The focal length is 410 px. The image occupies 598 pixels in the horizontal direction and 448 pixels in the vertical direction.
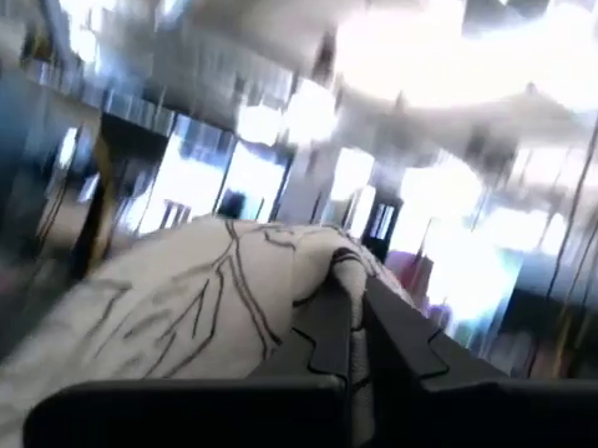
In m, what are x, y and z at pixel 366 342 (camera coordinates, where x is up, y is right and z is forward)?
(-0.026, 0.015, 0.088)

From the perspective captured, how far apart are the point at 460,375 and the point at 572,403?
0.024m

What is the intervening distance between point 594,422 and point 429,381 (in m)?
0.024

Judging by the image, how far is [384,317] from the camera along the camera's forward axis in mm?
79

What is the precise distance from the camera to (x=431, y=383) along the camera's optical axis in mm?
56

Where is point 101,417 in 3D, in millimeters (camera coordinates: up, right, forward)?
(-17, -18, 36)

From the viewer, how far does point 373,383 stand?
0.084 metres

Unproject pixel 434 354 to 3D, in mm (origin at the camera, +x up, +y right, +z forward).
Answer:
(-21, 22, 64)

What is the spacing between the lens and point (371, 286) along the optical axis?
9.7cm

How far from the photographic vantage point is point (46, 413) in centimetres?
3.6

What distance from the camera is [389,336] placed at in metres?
0.071

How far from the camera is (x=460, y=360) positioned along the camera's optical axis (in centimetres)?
6.2

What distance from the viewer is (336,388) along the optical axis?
3.5 cm

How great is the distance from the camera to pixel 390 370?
0.071 meters
